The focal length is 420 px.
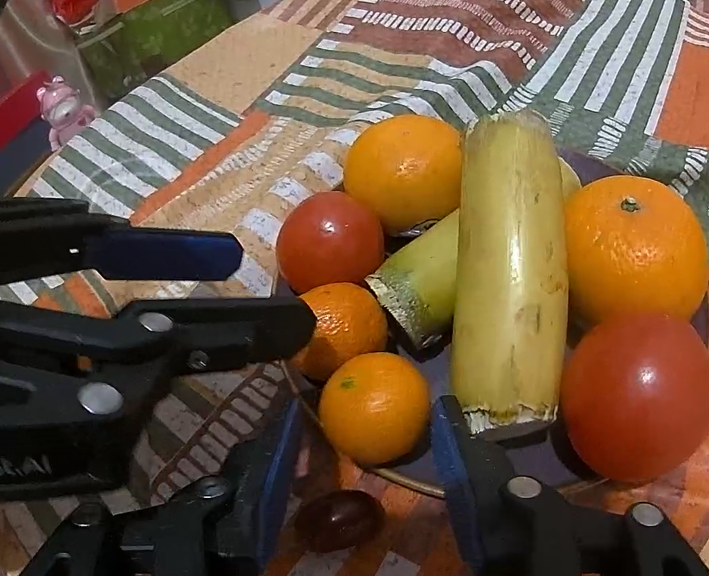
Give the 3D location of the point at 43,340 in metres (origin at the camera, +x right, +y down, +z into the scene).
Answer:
(-0.058, 0.009, 0.063)

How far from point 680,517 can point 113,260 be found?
0.203 metres

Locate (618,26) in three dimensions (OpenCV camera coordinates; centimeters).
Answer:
(24.2, -24.7, 27.7)

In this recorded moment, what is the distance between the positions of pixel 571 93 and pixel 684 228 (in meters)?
0.198

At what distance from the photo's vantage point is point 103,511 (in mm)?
63

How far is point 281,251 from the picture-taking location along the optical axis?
17.4 cm

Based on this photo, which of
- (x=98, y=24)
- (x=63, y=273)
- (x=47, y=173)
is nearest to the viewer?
(x=63, y=273)

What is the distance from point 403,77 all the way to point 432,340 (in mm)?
228

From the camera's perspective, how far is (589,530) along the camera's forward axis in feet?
0.201

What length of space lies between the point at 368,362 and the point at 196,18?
1.526 meters

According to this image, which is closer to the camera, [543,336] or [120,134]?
[543,336]

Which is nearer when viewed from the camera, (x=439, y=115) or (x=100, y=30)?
(x=439, y=115)

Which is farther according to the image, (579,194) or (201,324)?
(579,194)

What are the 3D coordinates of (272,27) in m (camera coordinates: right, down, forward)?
(-0.082, -0.261, 0.357)

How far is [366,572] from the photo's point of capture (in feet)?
0.360

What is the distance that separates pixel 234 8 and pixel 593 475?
168.0 centimetres

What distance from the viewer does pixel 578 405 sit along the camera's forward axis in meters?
0.099

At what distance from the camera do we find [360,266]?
0.529ft

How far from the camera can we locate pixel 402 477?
4.76 inches

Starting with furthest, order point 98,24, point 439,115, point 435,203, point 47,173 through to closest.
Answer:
point 98,24 → point 47,173 → point 439,115 → point 435,203

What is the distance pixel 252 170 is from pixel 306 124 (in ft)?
0.176

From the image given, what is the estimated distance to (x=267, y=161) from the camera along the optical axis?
286 mm

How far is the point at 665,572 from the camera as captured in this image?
46mm
